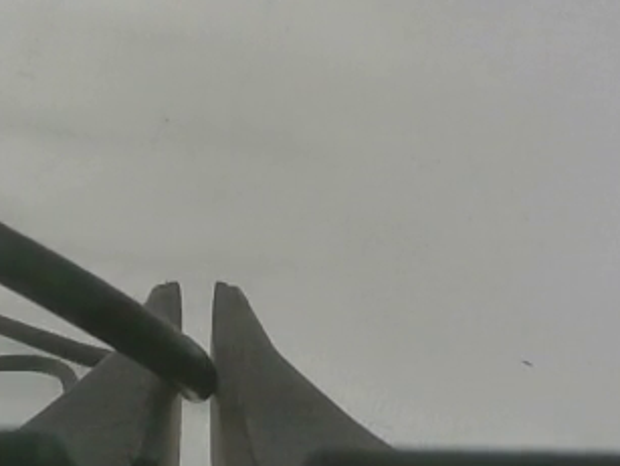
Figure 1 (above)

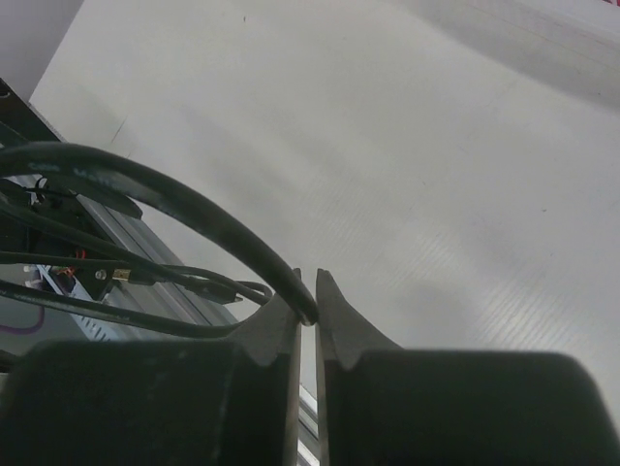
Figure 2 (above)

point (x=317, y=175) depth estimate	38.7cm
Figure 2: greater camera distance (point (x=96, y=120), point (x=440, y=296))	point (x=96, y=120)
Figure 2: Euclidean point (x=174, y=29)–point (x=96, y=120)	16.9cm
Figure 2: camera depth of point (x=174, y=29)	49.0cm
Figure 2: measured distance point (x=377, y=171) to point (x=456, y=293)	13.4cm
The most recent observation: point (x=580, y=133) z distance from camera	30.4cm
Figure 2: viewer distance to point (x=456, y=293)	32.5cm
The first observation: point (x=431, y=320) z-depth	38.6cm
